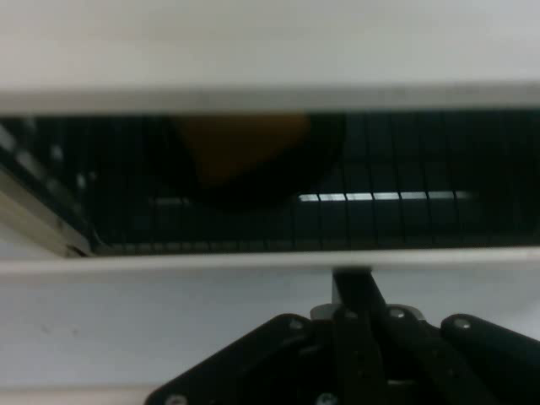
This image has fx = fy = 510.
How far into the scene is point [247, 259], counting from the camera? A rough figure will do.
Approx. 40 cm.

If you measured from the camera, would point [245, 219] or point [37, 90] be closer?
Point [37, 90].

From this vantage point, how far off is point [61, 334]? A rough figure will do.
Approx. 45 cm.

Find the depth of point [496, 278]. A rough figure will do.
Approx. 47 cm.

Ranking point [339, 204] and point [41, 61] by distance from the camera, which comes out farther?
Point [339, 204].

